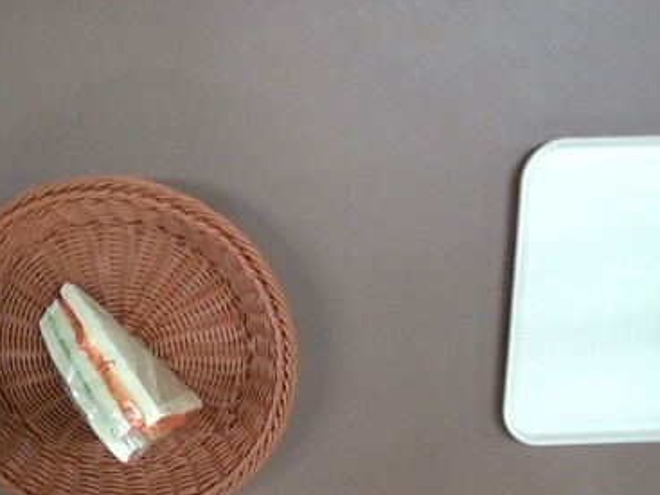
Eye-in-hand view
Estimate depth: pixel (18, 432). roughly 56.1 centimetres
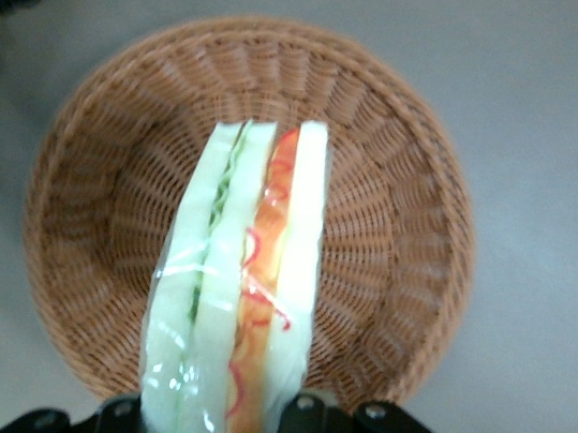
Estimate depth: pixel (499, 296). roughly 32.3 centimetres
